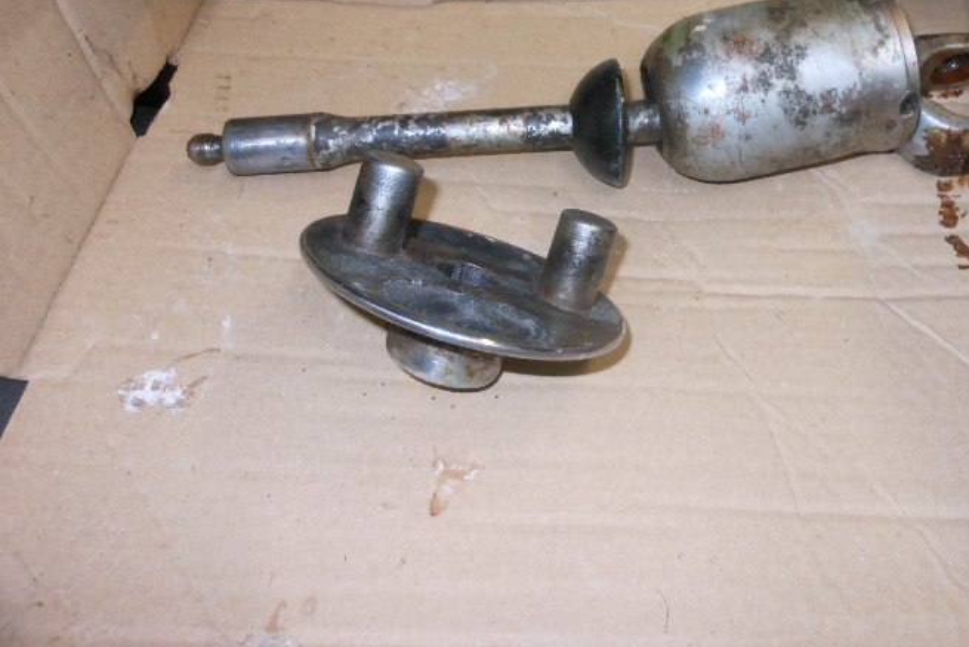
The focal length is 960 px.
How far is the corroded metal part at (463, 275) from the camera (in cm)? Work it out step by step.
Edge pixels: (300, 236), (625, 332)
Real size across the view ≈ 10.3 cm
Size in pixels = √((625 - 300)² + (332 - 236)²) = 339 px
Distance from the camera = focal length · real size / size in pixels = 960 · 10.3 / 339 = 29.2 cm
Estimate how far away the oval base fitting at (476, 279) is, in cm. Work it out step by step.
Edge pixels: (300, 237), (626, 333)
Real size across the view ≈ 10.4 cm
Size in pixels = √((626 - 300)² + (333 - 237)²) = 340 px
Distance from the camera = focal length · real size / size in pixels = 960 · 10.4 / 340 = 29.4 cm
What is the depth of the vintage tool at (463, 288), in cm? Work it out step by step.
Edge pixels: (299, 237), (625, 332)
Real size across the view ≈ 10.4 cm
Size in pixels = √((625 - 299)² + (332 - 237)²) = 340 px
Distance from the camera = focal length · real size / size in pixels = 960 · 10.4 / 340 = 29.4 cm
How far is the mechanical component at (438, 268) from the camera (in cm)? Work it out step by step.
Edge pixels: (300, 235), (625, 333)
Real size across the view ≈ 10.4 cm
Size in pixels = √((625 - 300)² + (333 - 235)²) = 339 px
Distance from the camera = focal length · real size / size in pixels = 960 · 10.4 / 339 = 29.5 cm
